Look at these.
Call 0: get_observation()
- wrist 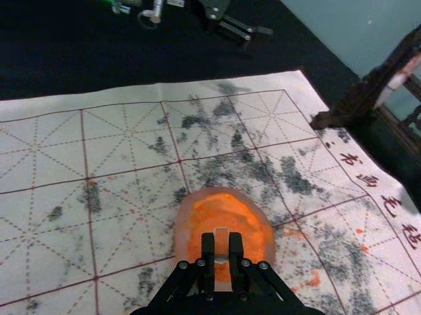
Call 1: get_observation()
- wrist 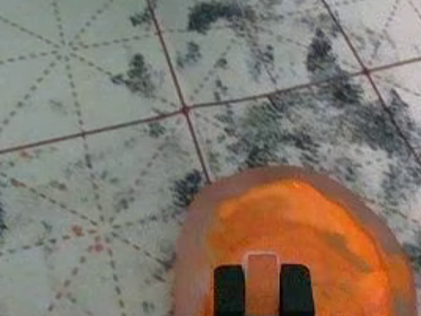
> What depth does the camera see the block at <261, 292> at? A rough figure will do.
Depth: 155 millimeters.
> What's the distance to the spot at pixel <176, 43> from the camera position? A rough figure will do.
I'd estimate 321 millimeters.
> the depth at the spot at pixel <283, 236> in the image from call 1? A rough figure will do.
255 millimeters.
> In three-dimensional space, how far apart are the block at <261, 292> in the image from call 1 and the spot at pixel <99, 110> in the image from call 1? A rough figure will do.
Around 167 millimeters.
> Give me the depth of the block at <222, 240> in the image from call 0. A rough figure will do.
Depth: 152 millimeters.
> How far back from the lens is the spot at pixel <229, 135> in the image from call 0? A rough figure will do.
332 millimeters.
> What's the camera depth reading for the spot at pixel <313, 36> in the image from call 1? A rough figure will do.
The depth is 331 millimeters.
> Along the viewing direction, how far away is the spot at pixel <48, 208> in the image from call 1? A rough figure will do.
I'd say 270 millimeters.
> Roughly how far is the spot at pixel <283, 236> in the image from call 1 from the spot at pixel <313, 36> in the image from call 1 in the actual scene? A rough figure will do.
My estimate is 126 millimeters.
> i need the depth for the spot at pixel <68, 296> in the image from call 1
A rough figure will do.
I'd estimate 251 millimeters.
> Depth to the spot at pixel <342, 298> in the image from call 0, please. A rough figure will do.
Estimated at 229 millimeters.
